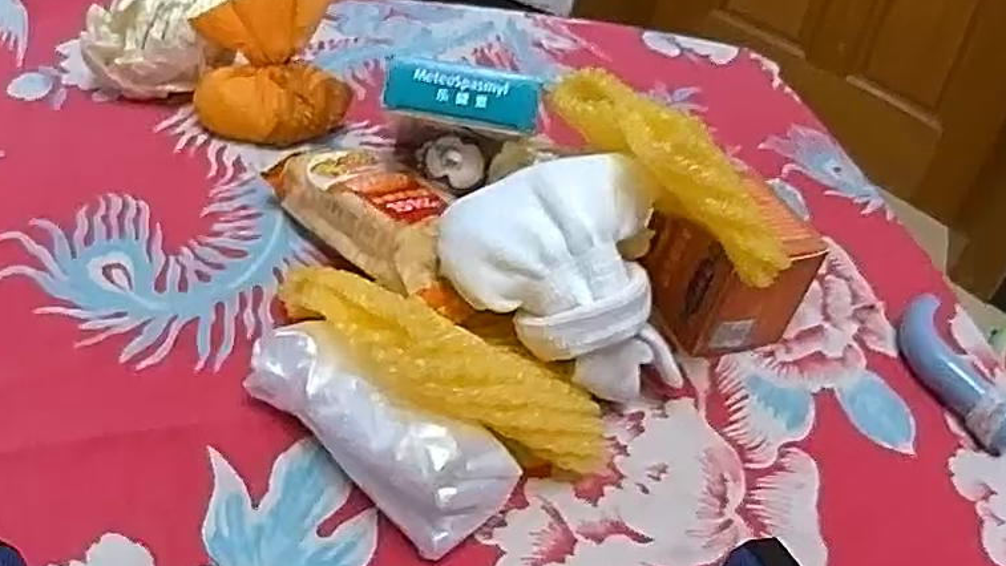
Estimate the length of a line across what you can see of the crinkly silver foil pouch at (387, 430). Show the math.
Actual size ≈ 7.4 cm
Endpoints: (278, 327), (485, 522)
Size in the image = √((485 − 278)² + (522 − 327)²) = 284 px
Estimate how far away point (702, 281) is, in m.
0.254
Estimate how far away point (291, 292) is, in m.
0.234
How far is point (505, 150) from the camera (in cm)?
27.6
